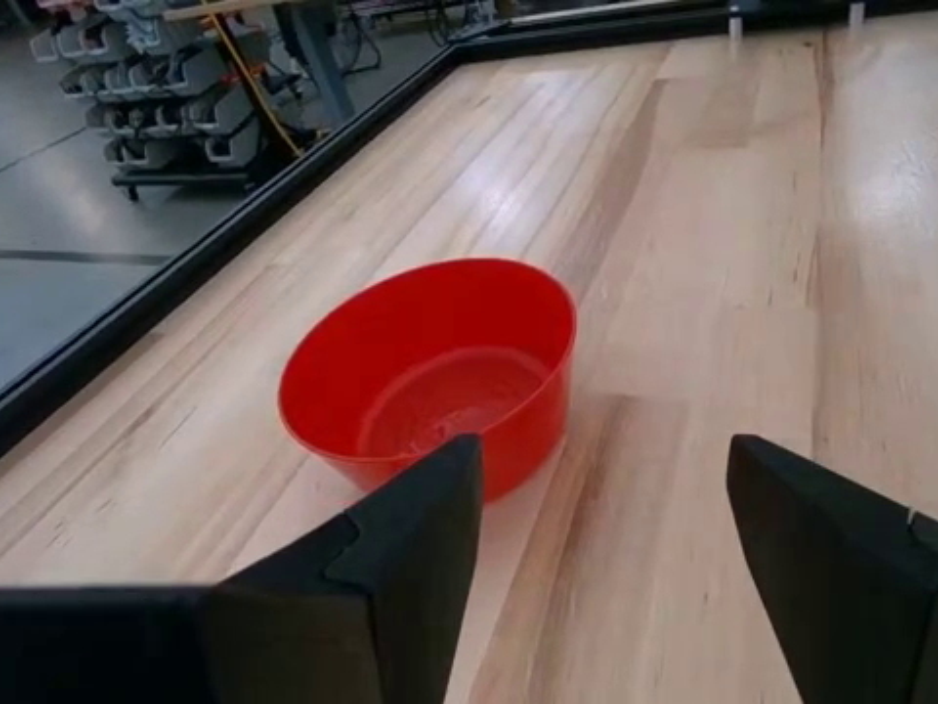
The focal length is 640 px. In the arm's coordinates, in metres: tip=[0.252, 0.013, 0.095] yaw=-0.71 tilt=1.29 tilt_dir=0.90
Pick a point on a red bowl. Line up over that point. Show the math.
Red bowl: at (434, 372)
Going straight down, the gripper lands: below the image
Error right in the image ≈ -0.083 m
Error up in the image ≈ 0.165 m
Image right, in the arm's axes = (cos(yaw), sin(yaw)) = (cos(-0.71), sin(-0.71)) = (0.758, -0.652)
Image up, in the arm's axes = (-sin(yaw), cos(yaw)) = (0.652, 0.758)
Move = error right * image right + error up * image up = -0.083 * (0.758, -0.652) + 0.165 * (0.652, 0.758) = (0.045, 0.179) m
Target = tip + move = (0.252, 0.013) + (0.045, 0.179) = (0.297, 0.192) m
Length of the move = sqrt(0.045^2 + 0.179^2) = 0.185 m
Lined up already (within 0.02 m)? 0.185 >= 0.02, so no
